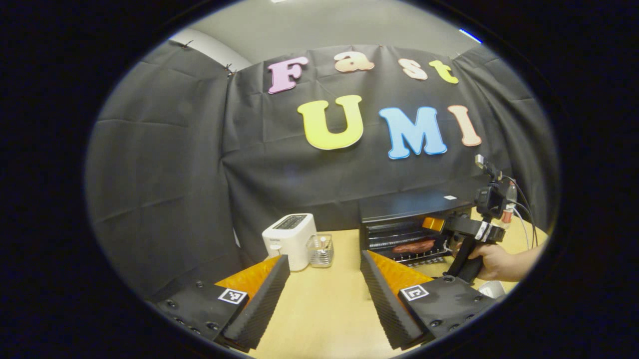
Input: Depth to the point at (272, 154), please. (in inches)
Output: 32.5in.
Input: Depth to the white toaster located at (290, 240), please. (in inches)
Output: 17.7in.
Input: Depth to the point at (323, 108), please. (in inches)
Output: 31.4in.
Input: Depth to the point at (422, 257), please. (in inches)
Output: 14.8in.
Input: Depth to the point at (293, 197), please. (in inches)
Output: 32.9in.
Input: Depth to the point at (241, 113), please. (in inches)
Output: 33.7in.
